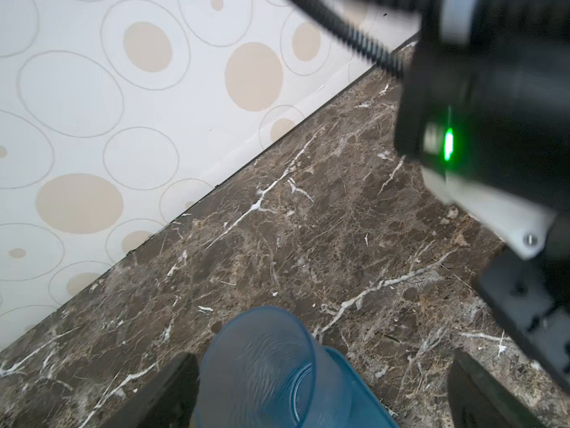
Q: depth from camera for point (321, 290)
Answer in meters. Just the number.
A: 0.340
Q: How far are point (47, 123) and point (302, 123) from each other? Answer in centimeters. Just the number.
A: 37.2
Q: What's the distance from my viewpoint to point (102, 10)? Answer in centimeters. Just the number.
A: 36.7
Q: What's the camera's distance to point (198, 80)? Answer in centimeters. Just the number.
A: 45.4
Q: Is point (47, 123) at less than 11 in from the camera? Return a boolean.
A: False
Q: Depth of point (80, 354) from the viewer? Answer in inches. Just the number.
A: 17.8
